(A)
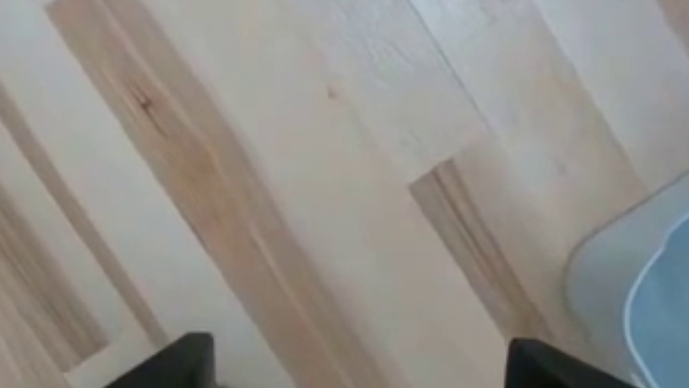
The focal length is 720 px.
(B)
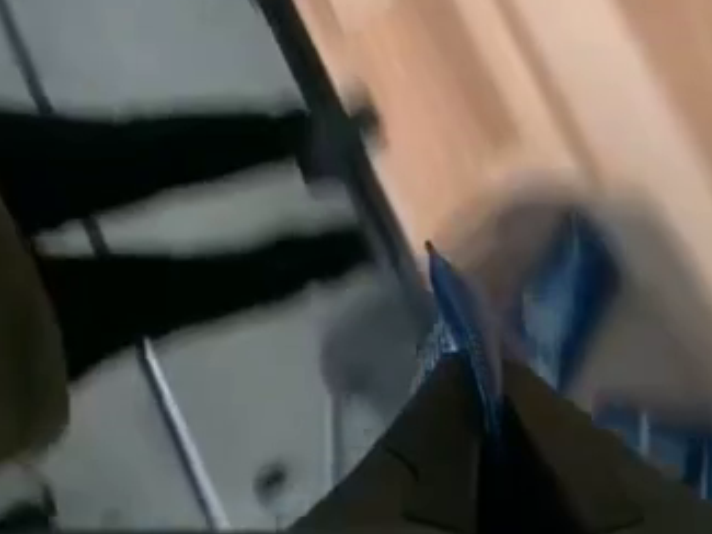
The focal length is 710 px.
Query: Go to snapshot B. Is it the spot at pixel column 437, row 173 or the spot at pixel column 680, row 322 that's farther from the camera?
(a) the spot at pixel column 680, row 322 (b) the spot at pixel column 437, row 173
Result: (b) the spot at pixel column 437, row 173
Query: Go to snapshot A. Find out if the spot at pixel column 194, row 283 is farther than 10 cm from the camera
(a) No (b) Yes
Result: (b) Yes
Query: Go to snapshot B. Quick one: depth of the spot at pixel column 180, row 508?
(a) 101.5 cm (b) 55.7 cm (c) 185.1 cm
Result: (c) 185.1 cm
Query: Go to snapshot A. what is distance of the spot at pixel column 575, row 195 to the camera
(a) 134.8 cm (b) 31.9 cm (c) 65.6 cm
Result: (b) 31.9 cm
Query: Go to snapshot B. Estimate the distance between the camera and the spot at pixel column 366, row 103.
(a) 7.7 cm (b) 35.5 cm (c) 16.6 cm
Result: (b) 35.5 cm
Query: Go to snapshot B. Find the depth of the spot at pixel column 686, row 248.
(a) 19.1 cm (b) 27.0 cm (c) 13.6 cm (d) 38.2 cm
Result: (b) 27.0 cm
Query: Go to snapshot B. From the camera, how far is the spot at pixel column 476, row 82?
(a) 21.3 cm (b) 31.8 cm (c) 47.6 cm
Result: (b) 31.8 cm
